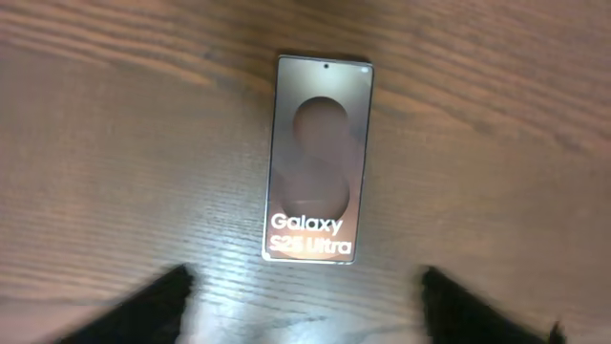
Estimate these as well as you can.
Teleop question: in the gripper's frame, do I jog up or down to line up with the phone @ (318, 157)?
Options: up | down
down
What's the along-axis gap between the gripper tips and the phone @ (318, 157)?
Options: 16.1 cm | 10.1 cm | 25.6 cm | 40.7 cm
16.1 cm
